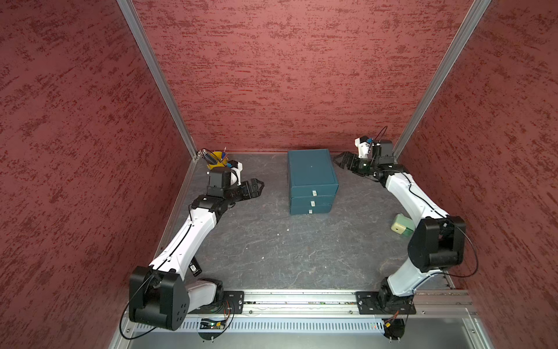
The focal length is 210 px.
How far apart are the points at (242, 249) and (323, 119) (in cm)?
73.8
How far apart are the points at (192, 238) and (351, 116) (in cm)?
91.9
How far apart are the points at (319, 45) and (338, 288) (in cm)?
93.0
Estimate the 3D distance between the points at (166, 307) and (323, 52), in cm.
93.3
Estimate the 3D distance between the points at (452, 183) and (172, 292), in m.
1.020
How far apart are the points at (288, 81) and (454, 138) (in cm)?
72.3
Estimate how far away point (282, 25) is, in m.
0.760
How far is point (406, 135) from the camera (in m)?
1.145
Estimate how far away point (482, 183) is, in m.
0.723
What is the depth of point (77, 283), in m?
0.568
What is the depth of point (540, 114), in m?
0.559
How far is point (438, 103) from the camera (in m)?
0.930
